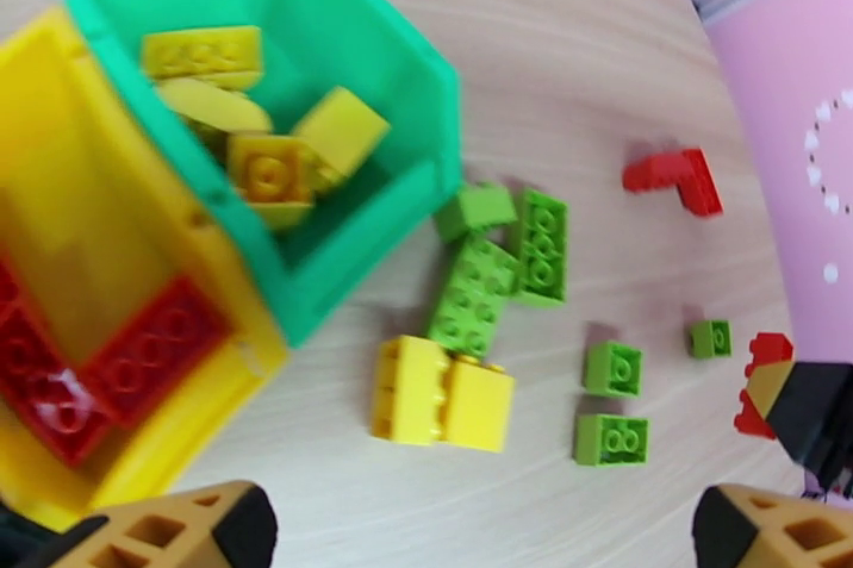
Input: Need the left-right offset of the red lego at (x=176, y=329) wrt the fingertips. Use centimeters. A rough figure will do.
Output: 13 centimeters to the left.
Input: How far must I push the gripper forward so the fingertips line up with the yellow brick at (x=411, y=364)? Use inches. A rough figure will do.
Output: 5 inches.
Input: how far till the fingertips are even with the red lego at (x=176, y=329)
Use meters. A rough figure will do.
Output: 0.09 meters.
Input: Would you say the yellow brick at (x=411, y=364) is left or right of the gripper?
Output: Left.
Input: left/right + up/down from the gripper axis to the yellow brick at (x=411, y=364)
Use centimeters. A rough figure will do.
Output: 3 centimeters to the left and 5 centimeters down.
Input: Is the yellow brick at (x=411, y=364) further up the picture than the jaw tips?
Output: Yes.
